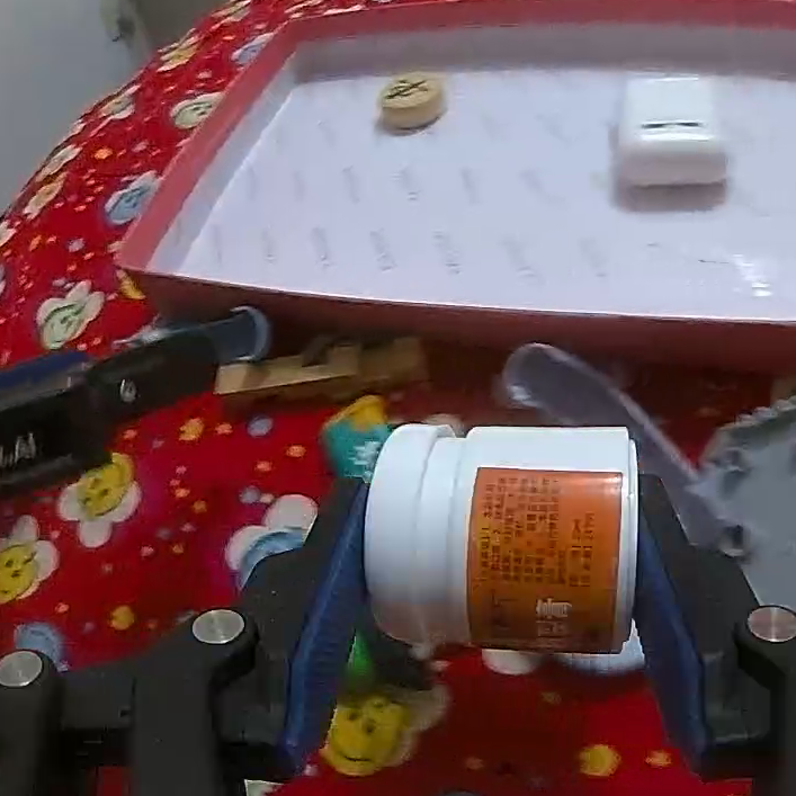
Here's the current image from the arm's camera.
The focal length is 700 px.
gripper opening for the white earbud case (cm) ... 3.7
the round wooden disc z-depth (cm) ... 29.7
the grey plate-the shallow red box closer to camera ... grey plate
